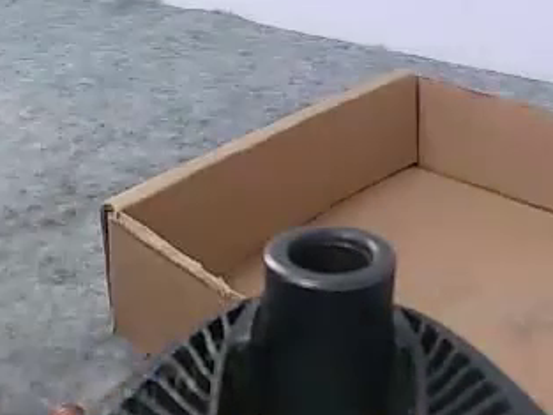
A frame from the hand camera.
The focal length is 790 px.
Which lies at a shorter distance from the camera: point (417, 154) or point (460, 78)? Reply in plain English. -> Depth-wise, of point (417, 154) and point (460, 78), the nearer is point (417, 154).
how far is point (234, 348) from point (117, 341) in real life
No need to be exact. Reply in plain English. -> The segment joining point (117, 341) and point (234, 348) has a length of 13 centimeters.
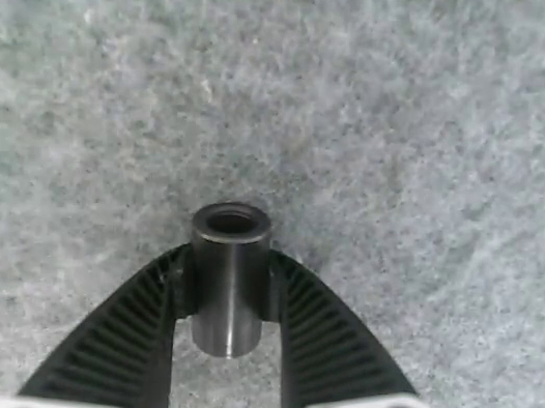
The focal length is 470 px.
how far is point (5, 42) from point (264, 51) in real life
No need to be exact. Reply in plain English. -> The segment joining point (264, 51) and point (5, 42) has a length of 6 centimeters.
